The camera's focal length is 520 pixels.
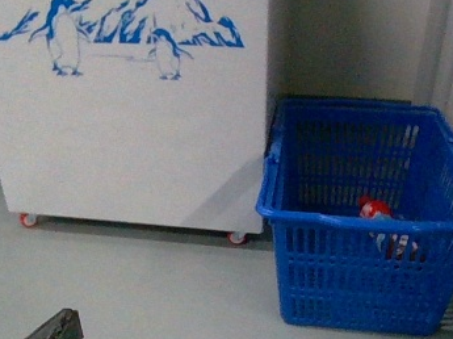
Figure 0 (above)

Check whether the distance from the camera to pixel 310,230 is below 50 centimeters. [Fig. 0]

No.

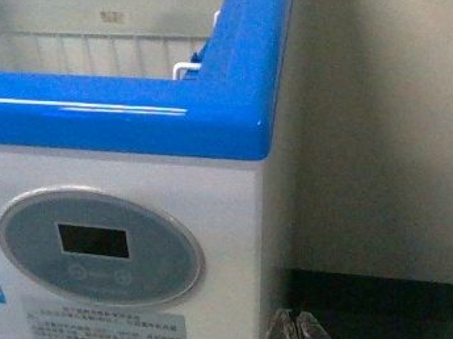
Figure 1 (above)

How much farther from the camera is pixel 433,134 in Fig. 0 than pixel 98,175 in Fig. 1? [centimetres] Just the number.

73.9

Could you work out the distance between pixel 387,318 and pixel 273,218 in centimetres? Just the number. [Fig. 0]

27.4

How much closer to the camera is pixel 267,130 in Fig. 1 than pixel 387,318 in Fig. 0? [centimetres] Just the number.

60.6

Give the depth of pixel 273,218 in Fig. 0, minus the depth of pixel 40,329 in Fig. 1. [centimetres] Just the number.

42.9

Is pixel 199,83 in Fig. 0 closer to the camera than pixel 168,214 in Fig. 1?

No.

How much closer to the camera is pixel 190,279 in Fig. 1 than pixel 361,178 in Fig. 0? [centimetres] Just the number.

82.0

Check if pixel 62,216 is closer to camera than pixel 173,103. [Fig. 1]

No.

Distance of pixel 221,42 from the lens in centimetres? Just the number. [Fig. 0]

84.0

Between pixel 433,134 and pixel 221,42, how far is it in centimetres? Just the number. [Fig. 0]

45.0

